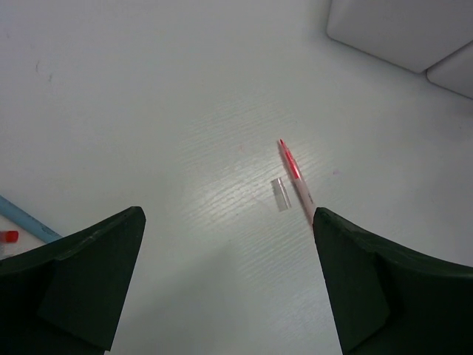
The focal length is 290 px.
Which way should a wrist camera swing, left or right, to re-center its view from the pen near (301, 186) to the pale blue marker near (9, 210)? left
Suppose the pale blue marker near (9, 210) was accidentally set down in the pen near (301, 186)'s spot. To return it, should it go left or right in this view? left
